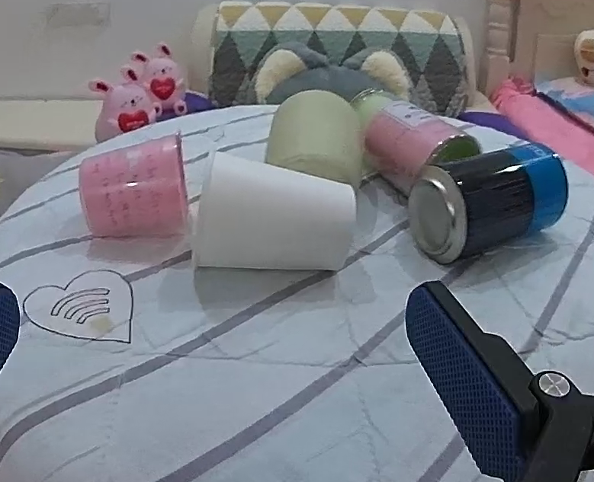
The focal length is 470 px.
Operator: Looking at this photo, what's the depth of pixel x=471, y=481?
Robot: Approx. 16.5 cm.
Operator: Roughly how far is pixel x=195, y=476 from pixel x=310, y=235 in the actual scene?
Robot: Approx. 14.3 cm.
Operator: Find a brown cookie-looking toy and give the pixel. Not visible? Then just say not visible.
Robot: not visible
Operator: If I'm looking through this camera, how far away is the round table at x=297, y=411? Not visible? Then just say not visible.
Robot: Approx. 19.7 cm.
